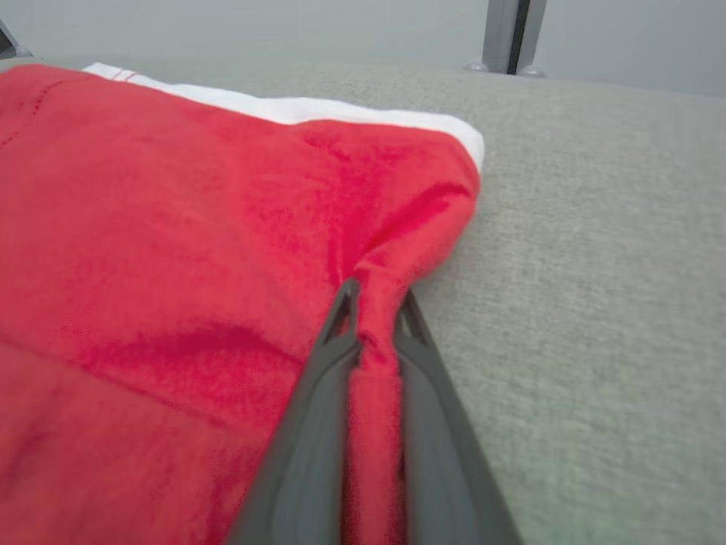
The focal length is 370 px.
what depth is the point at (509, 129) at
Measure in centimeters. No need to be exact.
18 cm
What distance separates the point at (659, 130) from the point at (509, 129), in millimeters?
74 mm
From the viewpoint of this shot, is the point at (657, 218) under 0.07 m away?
no
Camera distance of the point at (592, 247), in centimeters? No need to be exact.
12 cm
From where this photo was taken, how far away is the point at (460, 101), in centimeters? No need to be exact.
20 cm
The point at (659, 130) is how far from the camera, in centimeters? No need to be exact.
17 cm
